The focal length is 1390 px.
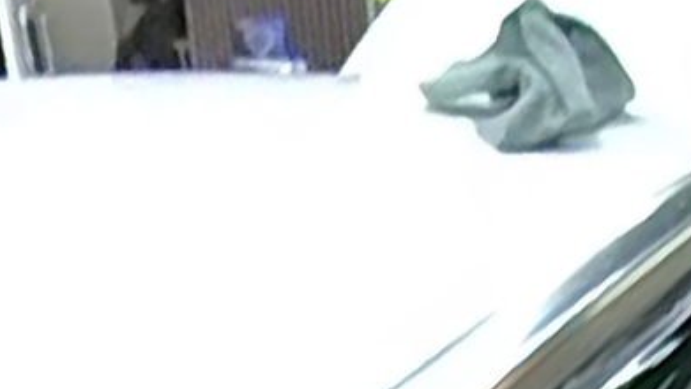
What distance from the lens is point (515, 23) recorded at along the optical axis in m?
1.069

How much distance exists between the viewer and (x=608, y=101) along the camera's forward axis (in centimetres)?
107.7

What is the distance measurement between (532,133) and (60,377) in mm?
665

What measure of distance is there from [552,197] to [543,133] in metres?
0.401

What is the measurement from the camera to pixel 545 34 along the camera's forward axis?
1.044 m

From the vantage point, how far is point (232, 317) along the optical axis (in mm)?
1352

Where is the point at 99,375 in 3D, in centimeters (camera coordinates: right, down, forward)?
(-24.4, 18.1, 140.5)

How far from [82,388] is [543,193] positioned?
1.650 ft

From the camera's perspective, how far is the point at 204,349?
137.6 cm

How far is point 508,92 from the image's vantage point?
1.019m

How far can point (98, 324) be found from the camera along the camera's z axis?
141.4cm

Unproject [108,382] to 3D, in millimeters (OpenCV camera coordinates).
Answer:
(-232, 185, 1383)

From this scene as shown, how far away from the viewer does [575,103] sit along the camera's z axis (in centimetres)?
96.3

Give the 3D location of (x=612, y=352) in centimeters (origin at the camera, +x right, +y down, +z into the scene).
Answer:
(13.2, 7.8, 68.2)

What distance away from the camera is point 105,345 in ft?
4.575
